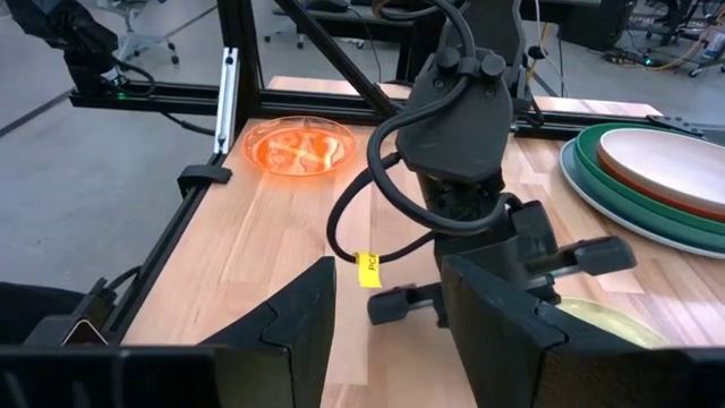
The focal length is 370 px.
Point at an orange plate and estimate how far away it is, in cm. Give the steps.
Pixel: (296, 145)
Edge pixels: (242, 146), (355, 146)
Size in the image = 355 - 242 = 113 px
Real size ~ 15.3 cm
Distance from the camera = focal length * real size / size in the image = 370 * 15.3 / 113 = 50.1 cm
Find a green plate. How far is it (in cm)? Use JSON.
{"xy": [587, 141], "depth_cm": 48.8}
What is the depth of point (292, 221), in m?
0.40
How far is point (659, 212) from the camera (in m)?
0.39
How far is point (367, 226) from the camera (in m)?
0.40
